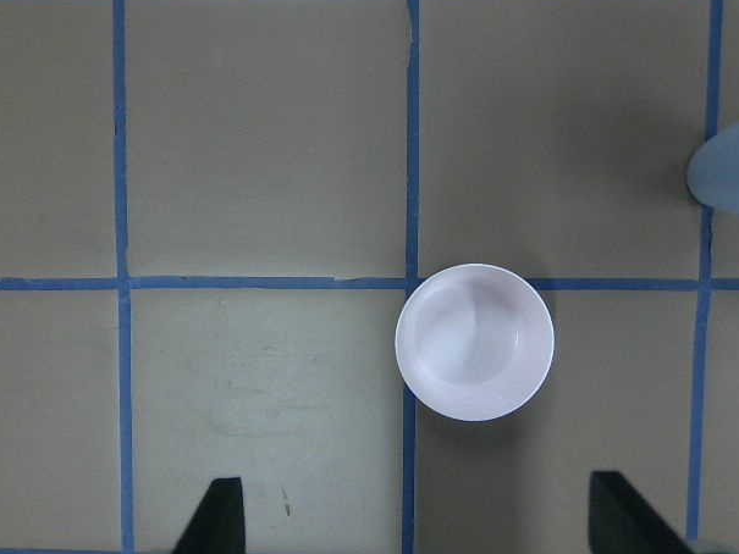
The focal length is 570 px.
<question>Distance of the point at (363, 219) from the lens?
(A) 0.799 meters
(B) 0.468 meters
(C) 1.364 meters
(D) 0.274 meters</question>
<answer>B</answer>
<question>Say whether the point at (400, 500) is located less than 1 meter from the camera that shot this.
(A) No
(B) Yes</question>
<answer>B</answer>
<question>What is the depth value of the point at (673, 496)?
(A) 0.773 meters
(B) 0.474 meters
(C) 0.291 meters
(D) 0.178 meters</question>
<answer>B</answer>
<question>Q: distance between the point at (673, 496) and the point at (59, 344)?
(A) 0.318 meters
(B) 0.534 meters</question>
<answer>B</answer>
